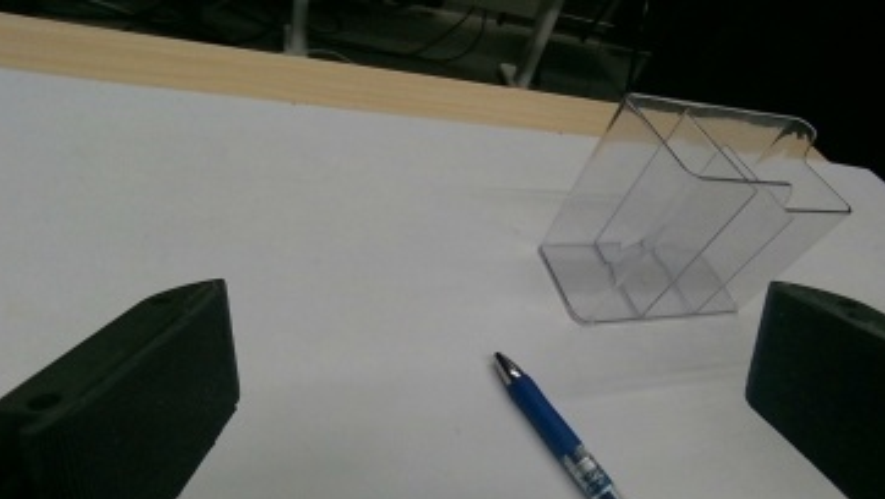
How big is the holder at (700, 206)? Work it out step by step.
True size ≈ 14.4 cm
Edges: (557, 213), (832, 190)
Apparent size = √((832 − 557)² + (213 − 190)²) = 276 px
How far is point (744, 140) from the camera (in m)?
0.286
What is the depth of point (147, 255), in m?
0.232
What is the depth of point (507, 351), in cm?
25.7
